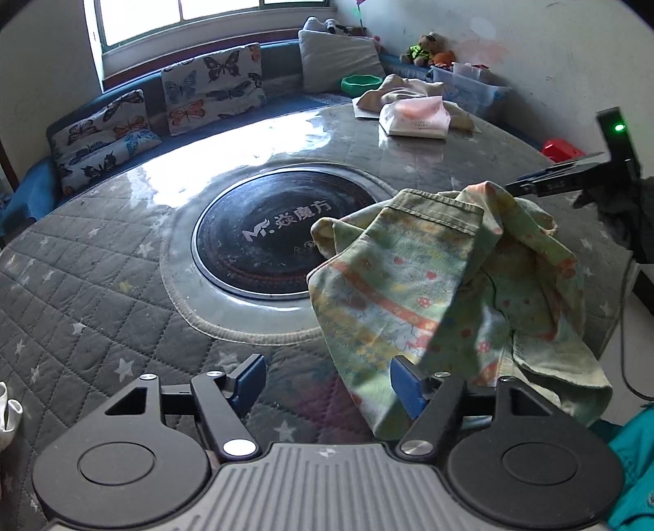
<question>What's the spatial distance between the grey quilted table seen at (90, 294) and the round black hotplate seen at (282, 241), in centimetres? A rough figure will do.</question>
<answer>25 centimetres</answer>
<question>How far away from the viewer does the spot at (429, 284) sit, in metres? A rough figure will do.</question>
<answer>0.25 metres</answer>
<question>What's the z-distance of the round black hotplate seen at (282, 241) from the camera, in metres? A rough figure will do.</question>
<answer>0.34 metres</answer>
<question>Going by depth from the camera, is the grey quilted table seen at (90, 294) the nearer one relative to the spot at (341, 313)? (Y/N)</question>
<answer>N</answer>
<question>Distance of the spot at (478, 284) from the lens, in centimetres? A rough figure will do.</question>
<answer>27 centimetres</answer>
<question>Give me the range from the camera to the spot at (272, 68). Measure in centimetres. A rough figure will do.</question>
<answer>154 centimetres</answer>
